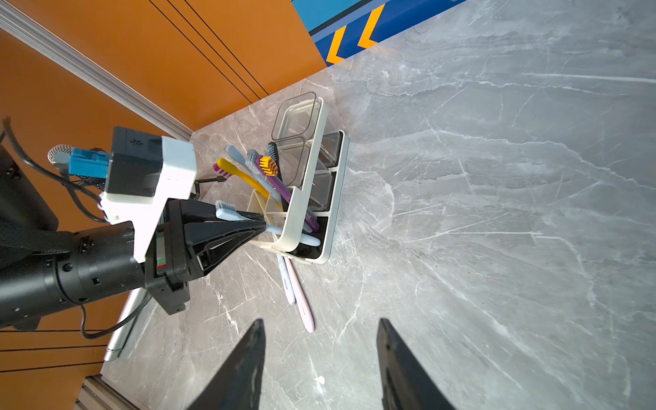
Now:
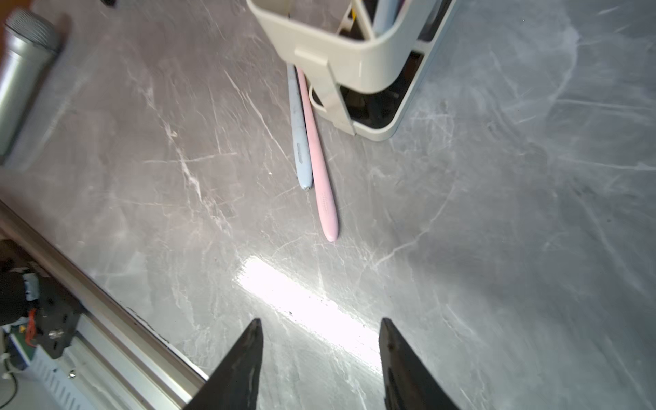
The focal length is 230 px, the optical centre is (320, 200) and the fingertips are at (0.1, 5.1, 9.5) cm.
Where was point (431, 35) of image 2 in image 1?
[329, 207]
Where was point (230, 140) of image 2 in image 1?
[251, 289]
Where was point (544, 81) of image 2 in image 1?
[385, 208]
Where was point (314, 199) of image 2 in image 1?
[298, 309]
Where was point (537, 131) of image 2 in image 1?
[390, 232]
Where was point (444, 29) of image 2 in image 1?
[335, 202]
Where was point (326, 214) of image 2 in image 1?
[305, 316]
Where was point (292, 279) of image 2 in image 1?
[296, 369]
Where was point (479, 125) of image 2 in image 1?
[365, 239]
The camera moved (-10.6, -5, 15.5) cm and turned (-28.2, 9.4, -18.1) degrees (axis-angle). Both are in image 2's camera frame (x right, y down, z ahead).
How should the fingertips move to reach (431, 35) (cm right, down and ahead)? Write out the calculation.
In image 1: (329, 207)
Lens distortion: small
With the camera's turn undone = (329, 207) rotated by (28.2, -9.4, 18.1) degrees = (307, 83)
Shift in x = 307 - 431 = -124 px
Pixels from centre = 307 - 320 = -13 px
Depth = (focal length * move right - pixels from centre * move ahead) / shift = (230 * (-10.6) - (-13) * 15.5) / (-124) = (-2438 - (-201.5)) / (-124) = -2236.5 / (-124) = 18.0 cm
Right of the camera: about 8.7 cm
Down from the camera: about -12.0 cm
From the fingertips = (right, down, depth) - fingertips = (8.7, -12.0, 18.0) - (0.1, 5.1, 9.5) = (8.6, -17.1, 8.5) cm
Between the fingers? no
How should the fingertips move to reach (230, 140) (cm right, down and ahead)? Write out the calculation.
In image 1: (251, 289)
Lens distortion: small
With the camera's turn undone = (251, 289) rotated by (28.2, -9.4, 18.1) degrees = (204, 143)
Shift in x = 204 - 230 = -26 px
Pixels from centre = 204 - 320 = -116 px
Depth = (focal length * move right - pixels from centre * move ahead) / shift = (230 * (-10.6) - (-116) * 15.5) / (-26) = (-2438 - (-1798)) / (-26) = -640 / (-26) = 24.6 cm
Right of the camera: about -9.6 cm
Down from the camera: about -6.0 cm
From the fingertips = (right, down, depth) - fingertips = (-9.6, -6.0, 24.6) - (0.1, 5.1, 9.5) = (-9.7, -11.1, 15.1) cm
Between the fingers? no
